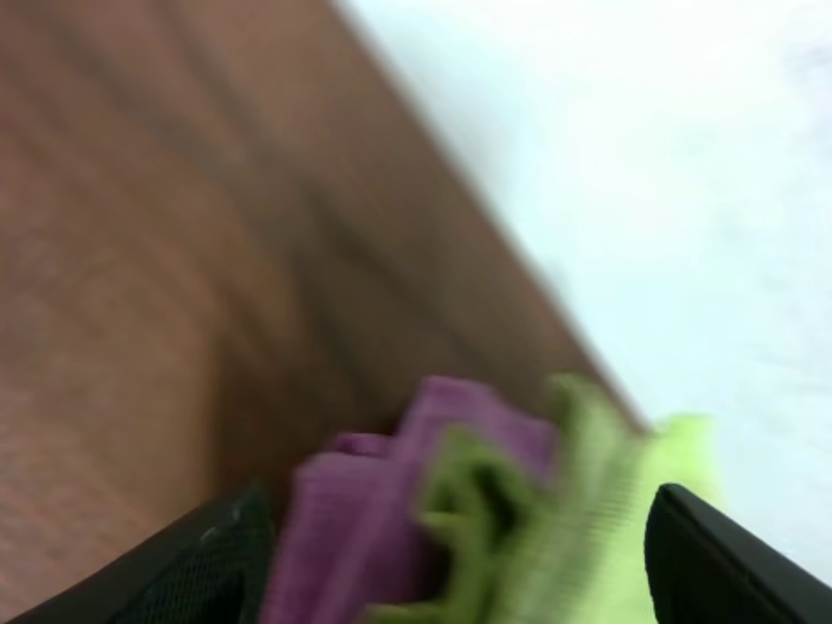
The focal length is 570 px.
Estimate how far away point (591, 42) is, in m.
0.26
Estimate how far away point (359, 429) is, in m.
0.23
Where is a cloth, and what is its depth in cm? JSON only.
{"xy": [357, 555], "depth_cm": 17.0}
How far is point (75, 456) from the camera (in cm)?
17.0
